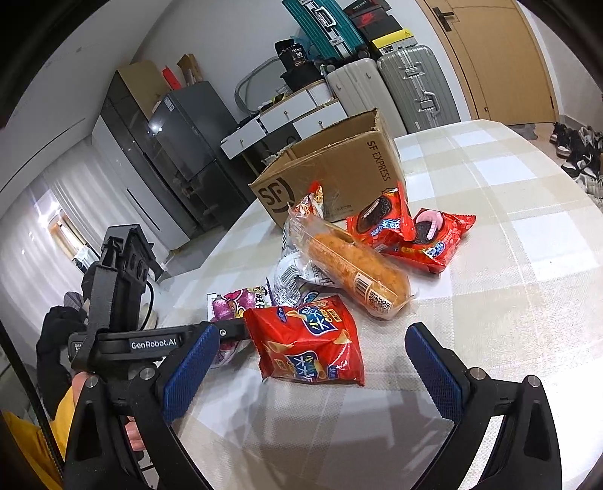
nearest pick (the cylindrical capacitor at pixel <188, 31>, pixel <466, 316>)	Not visible.
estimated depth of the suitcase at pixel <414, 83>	993 millimetres.
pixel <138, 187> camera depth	2563 millimetres.
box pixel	<339, 169>
